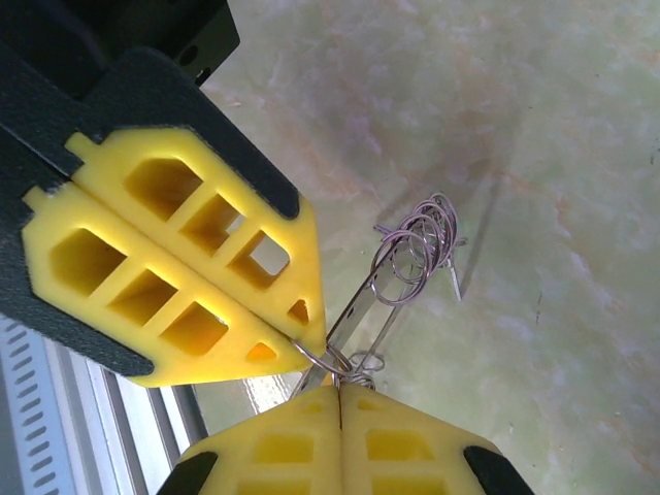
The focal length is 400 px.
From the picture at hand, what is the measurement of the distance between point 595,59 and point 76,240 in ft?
1.067

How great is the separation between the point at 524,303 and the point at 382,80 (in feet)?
0.616

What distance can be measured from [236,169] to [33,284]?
0.131 ft

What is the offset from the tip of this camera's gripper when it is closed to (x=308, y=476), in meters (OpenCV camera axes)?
(-0.005, -0.003, -0.035)

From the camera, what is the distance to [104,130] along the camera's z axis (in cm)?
6.5

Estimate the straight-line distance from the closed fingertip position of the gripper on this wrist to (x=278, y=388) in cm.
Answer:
18.0

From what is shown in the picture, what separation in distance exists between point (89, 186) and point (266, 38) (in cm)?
31.8

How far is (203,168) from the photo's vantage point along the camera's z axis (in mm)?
71

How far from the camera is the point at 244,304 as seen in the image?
8.1cm

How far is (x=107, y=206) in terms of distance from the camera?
0.068 m

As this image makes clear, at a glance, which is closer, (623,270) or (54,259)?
(54,259)

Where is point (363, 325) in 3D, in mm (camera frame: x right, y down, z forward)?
(20, 50, 259)

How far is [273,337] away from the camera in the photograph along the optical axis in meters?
0.086

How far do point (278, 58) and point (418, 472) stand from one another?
335 mm

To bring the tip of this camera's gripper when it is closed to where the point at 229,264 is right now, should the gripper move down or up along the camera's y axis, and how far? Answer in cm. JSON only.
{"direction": "up", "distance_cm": 3.3}

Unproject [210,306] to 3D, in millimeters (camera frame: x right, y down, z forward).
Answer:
(-24, 12, 79)

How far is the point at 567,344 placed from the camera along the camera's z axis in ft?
0.755

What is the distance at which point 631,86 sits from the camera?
260 millimetres

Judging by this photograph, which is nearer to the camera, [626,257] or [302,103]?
[626,257]

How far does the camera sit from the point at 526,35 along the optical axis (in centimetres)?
28.5

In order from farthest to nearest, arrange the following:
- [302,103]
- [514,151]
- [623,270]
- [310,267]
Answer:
[302,103] → [514,151] → [623,270] → [310,267]

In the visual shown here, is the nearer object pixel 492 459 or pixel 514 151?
pixel 492 459

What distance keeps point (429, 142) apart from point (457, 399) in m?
0.169

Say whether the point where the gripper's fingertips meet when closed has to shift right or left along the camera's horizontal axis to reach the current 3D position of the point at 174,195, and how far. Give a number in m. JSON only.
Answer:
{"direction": "left", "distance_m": 0.034}

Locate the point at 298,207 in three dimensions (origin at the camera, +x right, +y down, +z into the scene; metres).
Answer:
(-0.007, -0.008, 0.079)

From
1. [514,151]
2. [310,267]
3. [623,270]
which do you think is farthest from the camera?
[514,151]

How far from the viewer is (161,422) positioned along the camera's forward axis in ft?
0.900
